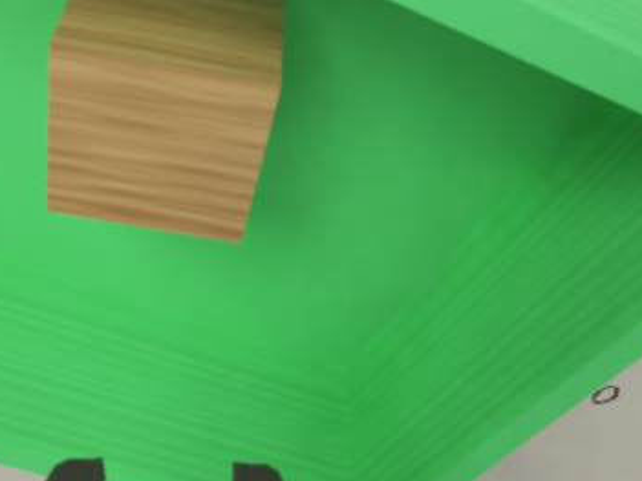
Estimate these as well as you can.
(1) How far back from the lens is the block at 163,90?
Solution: Around 12.4 cm.
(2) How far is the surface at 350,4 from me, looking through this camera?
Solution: It's roughly 15.4 cm from the lens.
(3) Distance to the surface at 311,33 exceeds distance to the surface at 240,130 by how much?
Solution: The surface at 311,33 is farther by 2.8 cm.
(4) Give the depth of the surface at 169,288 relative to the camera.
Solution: It's about 21.1 cm away.
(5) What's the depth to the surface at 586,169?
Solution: Its depth is about 16.7 cm.
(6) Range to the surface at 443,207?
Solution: About 19.2 cm from the camera.
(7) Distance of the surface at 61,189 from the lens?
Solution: 13.9 cm.
